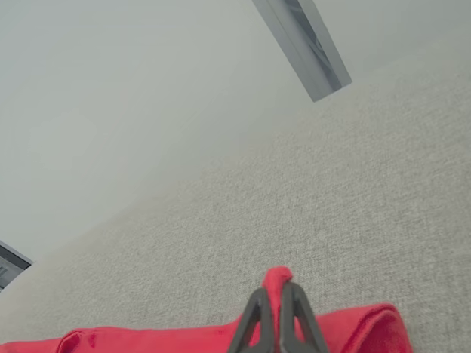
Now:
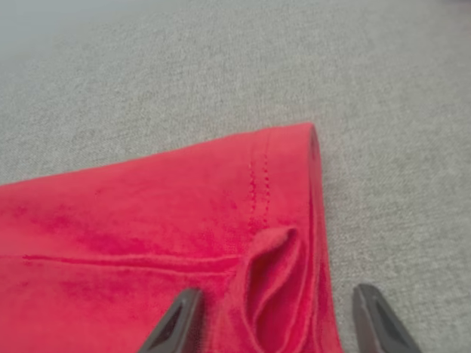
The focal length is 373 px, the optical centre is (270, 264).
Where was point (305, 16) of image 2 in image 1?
[403, 178]
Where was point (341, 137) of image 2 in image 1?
out of view
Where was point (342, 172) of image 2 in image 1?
out of view
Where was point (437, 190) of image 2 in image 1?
out of view
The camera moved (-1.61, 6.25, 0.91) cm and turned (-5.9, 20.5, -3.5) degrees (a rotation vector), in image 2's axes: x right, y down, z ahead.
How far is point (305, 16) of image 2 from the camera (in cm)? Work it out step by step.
In image 1: (403, 178)
Lens distortion: small
With the camera's turn undone = (403, 178) rotated by (5.9, -20.5, 3.5) degrees = (272, 147)
Parallax in y = 147 - 16 = 131 px
Pixels from centre = 147 - 264 = -117 px
Depth = (focal length · move down - pixels from centre · move ahead) / parallax = (373 · 6.25 - (-117) · 0.91) / 131 = (2331.25 - (-106.47)) / 131 = 2437.72 / 131 = 18.6 cm
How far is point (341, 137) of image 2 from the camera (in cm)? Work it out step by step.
In image 1: out of view, so can't triangulate
Depth ≈ 12.7 cm
